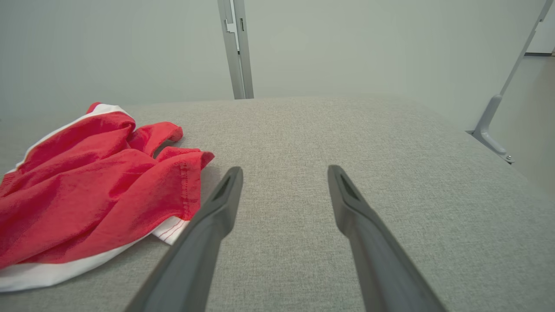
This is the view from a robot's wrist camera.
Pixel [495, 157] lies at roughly 0.29 m from the camera.
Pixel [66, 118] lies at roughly 0.43 m from the camera.
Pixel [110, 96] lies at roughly 0.78 m from the camera.
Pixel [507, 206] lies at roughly 0.22 m from the camera.
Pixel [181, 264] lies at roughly 0.06 m from the camera.
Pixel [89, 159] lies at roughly 0.22 m from the camera.
